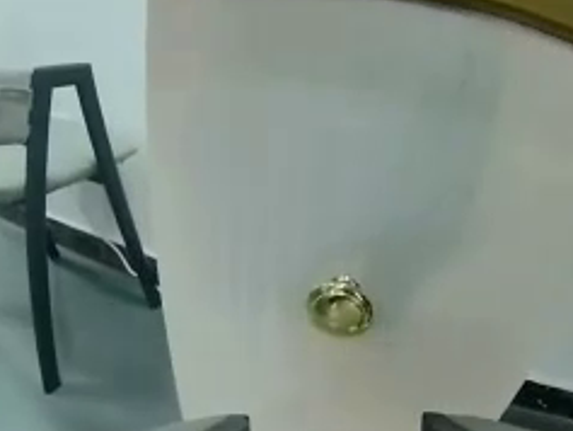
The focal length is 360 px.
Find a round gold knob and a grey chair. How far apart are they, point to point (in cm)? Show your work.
Round gold knob: pixel (342, 311), depth ≈ 16.2 cm
Grey chair: pixel (10, 170), depth ≈ 52.3 cm
Offset in the image plane ≈ 61.6 cm
Depth offset = 52.3 - 16.2 = 36.1 cm
Straight-line distance = sqrt(offset in the image plane^2 + depth offset^2) = sqrt(61.6^2 + 36.1^2) = 71.4 cm
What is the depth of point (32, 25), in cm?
79.5
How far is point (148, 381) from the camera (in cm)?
74.8
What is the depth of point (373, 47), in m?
0.121
